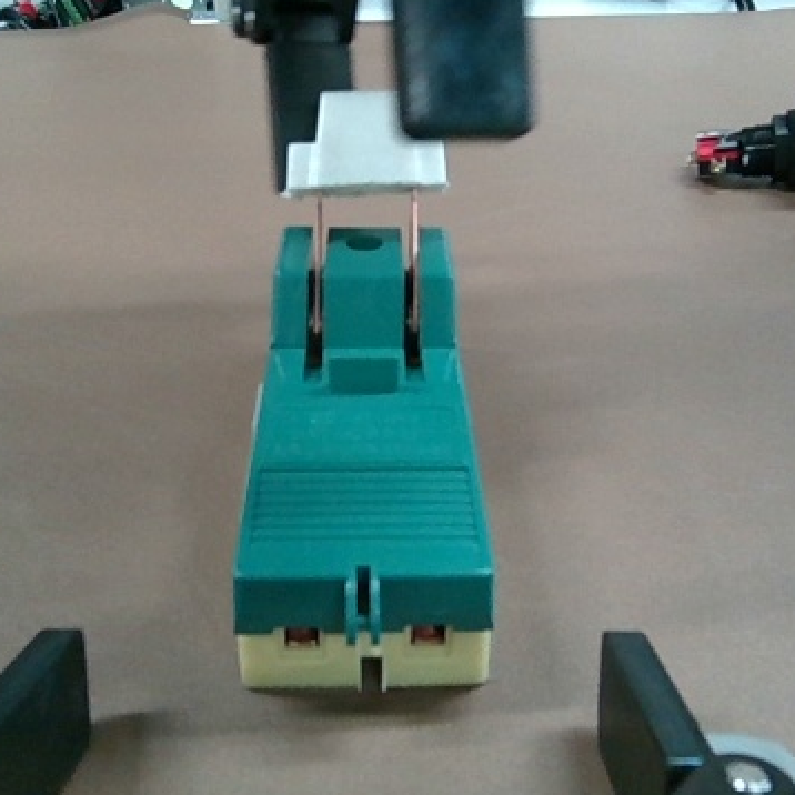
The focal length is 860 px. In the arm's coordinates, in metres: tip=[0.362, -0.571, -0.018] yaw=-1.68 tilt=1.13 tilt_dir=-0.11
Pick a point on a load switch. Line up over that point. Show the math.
Load switch: at (360, 482)
Spot straight below the gripper: (345, 683)
Error right in the image ≈ 0.003 m
Error up in the image ≈ 0.015 m
Image right, in the arm's axes = (cos(yaw), sin(yaw)) = (cos(-1.68), sin(-1.68)) = (-0.109, -0.994)
Image up, in the arm's axes = (-sin(yaw), cos(yaw)) = (0.994, -0.109)
Move = error right · image right + error up · image up = 0.003 · (-0.109, -0.994) + 0.015 · (0.994, -0.109) = (0.015, -0.005) m
Target = tip + move = (0.362, -0.571) + (0.015, -0.005) = (0.377, -0.576) m
Length of the move = √(0.015² + (-0.005)²) = 0.016 m
Lined up to begin with (within 0.02 m)? 0.016 < 0.02, so yes
